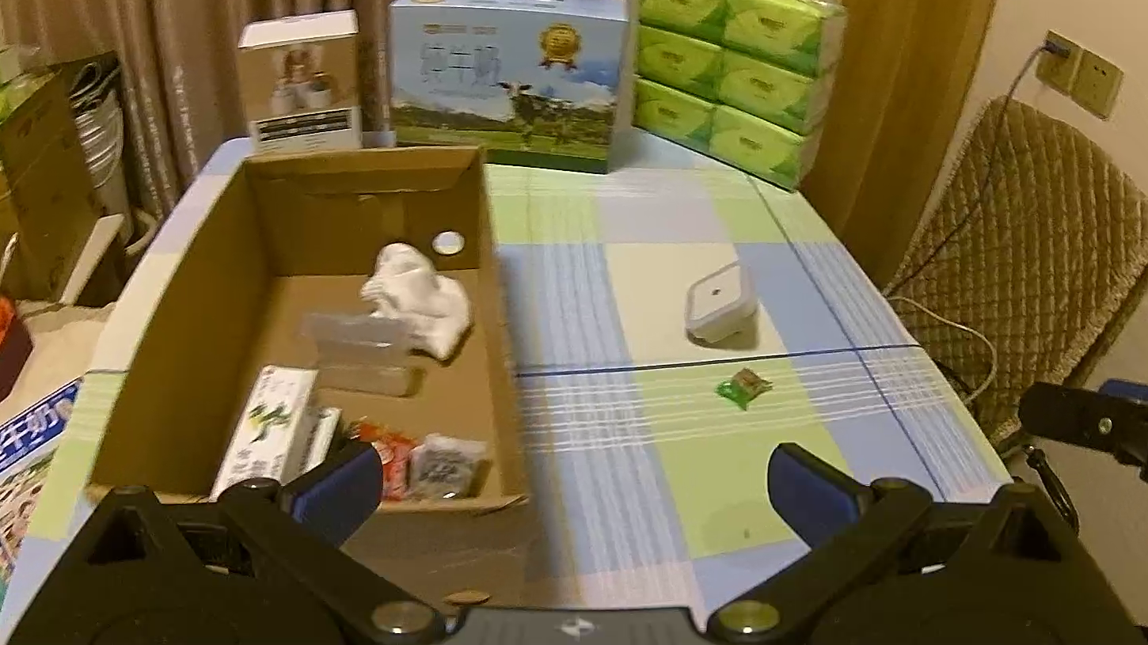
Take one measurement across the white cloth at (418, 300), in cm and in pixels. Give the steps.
Physical size ≈ 9.0 cm
Opposite edges: (376, 266), (463, 336)
Size in the image = √((463 − 376)² + (336 − 266)²) = 112 px
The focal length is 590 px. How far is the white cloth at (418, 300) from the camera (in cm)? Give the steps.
Distance = focal length × physical size / size in the image = 590 × 9.0 / 112 = 47.4 cm
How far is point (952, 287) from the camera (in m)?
0.892
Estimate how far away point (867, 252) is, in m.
1.100
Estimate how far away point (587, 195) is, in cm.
68.6
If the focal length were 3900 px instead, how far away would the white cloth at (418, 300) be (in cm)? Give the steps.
Distance = focal length × physical size / size in the image = 3900 × 9.0 / 112 = 313.4 cm
